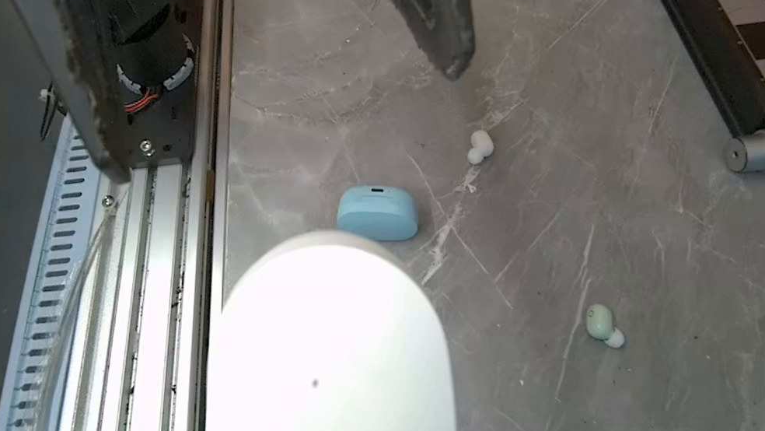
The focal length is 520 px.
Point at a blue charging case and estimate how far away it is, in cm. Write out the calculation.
Pixel: (378, 212)
Endpoints: (337, 209), (419, 217)
Span in pixels = sqrt((419 - 337)^2 + (217 - 209)^2) = 82 px
True span: about 5.7 cm
Depth = focal length * true span / span in pixels = 520 * 5.7 / 82 = 36.1 cm
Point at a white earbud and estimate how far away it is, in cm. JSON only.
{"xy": [479, 146], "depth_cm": 41.9}
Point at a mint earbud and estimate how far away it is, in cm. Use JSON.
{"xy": [602, 323], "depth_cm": 34.3}
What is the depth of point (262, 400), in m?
0.08
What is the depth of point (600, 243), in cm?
38.3
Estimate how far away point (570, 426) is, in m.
0.33
